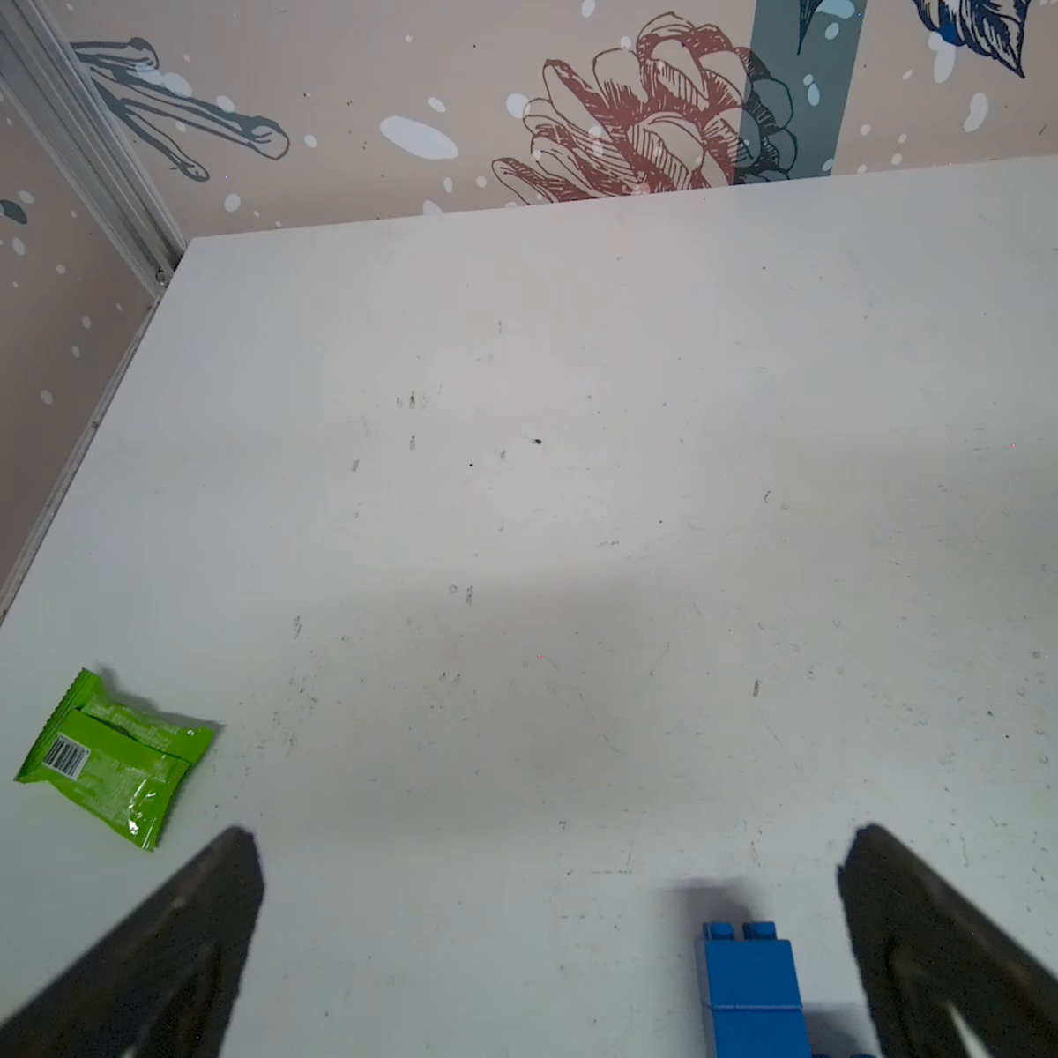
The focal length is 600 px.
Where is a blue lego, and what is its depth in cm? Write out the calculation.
Location: (747, 972)
Edges: (701, 996), (797, 986)
Span in the image = sqrt((797 - 701)**2 + (996 - 986)**2) = 97 px
Real span ~ 3.4 cm
Depth = focal length * real span / span in the image = 600 * 3.4 / 97 = 21.0 cm
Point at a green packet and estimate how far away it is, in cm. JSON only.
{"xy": [118, 758], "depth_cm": 29.0}
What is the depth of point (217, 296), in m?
0.504
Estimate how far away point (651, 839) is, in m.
0.266
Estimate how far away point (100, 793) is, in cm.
28.5
